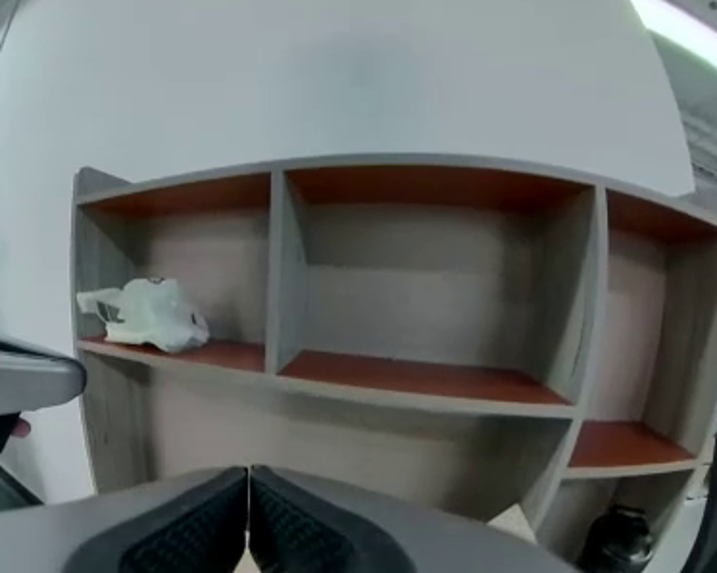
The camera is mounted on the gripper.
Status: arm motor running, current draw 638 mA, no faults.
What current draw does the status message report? The reported current draw is 638 mA.
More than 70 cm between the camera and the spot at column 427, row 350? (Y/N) N
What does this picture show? A gripper's dark fingers point toward a wall shelf unit with reddish shelf boards, mostly empty apart from a white crumpled item on the left and a dark object at the lower right.
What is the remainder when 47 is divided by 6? The remainder is 5.
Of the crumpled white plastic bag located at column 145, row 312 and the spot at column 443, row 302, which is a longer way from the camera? spot at column 443, row 302
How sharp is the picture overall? Slightly soft and blurry
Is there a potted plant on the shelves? No, there is no potted plant on the shelves.
